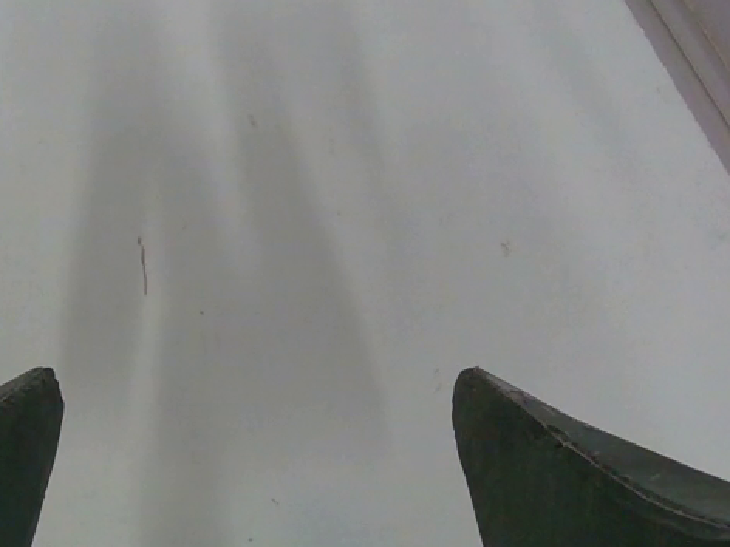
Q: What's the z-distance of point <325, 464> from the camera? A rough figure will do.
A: 218 mm
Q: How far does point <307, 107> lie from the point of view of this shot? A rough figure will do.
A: 302 mm
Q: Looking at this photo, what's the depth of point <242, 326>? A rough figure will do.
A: 240 mm
